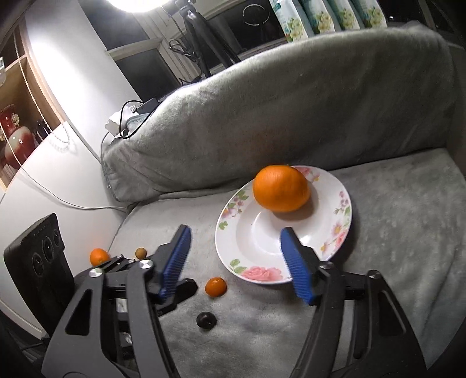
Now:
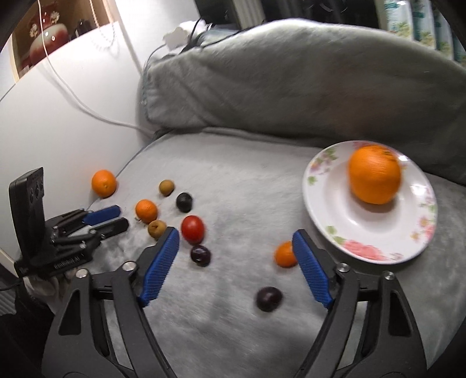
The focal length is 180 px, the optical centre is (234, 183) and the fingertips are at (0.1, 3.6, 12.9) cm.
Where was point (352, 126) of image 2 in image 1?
[255, 162]
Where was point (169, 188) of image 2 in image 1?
[142, 254]
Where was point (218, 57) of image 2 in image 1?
[140, 145]
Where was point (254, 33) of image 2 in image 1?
[156, 116]
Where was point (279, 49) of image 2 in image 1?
[173, 128]
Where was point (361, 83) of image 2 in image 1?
[242, 126]
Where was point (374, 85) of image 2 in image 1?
[254, 122]
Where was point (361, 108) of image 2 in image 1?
[253, 146]
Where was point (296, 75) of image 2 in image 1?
[192, 143]
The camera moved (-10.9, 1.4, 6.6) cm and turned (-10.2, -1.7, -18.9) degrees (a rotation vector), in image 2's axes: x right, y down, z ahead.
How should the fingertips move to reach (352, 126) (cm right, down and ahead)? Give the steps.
Same point in image 1: (255, 162)
Lens distortion: too large to triangulate
Depth by eye ≈ 20.5 cm
Right of the camera ≈ 16.7 cm
Down from the camera ≈ -8.2 cm
Offset = (right, down, depth) − fingertips = (16.7, -8.2, 20.5) − (0.1, 3.6, 12.9) = (16.6, -11.8, 7.6) cm
Is that point where the fingertips would close? no
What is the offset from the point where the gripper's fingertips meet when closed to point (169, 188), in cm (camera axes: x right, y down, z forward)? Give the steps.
Same point in image 1: (142, 254)
Lens distortion: too large to triangulate
Depth by eye ≈ 28.1 cm
Right of the camera ≈ -10.7 cm
Down from the camera ≈ 0.8 cm
Offset = (right, down, depth) − fingertips = (-10.7, 0.8, 28.1) − (0.1, 3.6, 12.9) = (-10.8, -2.8, 15.2) cm
Is that point where the fingertips would close? no
